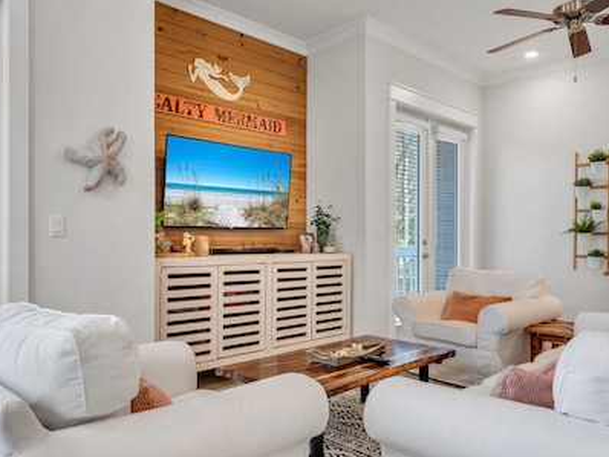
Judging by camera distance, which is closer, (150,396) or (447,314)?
(150,396)

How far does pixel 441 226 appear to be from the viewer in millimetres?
5472

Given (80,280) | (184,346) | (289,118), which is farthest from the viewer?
(289,118)

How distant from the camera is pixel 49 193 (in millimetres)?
2826

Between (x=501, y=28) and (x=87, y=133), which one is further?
(x=501, y=28)

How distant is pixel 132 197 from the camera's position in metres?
3.11

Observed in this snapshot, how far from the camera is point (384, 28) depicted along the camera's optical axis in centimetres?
458

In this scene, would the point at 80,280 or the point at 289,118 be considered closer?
the point at 80,280

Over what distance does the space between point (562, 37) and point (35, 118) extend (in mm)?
4339

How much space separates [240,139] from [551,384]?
3.67 m

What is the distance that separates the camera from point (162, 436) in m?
1.18

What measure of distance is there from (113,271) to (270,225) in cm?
182

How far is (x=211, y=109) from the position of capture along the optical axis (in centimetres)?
440

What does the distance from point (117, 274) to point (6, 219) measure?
0.61 metres

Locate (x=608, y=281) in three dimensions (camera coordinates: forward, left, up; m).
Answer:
(4.68, -3.05, -0.54)

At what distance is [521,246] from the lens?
540cm

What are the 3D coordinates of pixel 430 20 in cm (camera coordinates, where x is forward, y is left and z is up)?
(441, -113, 185)

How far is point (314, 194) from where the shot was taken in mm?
4927

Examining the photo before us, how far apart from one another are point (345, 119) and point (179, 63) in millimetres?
1463

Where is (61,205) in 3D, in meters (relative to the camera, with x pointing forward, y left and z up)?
(2.86, 1.27, 0.12)

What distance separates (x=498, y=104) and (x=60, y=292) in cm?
491

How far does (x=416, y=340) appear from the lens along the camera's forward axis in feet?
12.5

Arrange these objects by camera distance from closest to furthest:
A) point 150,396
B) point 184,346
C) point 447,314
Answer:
point 150,396, point 184,346, point 447,314
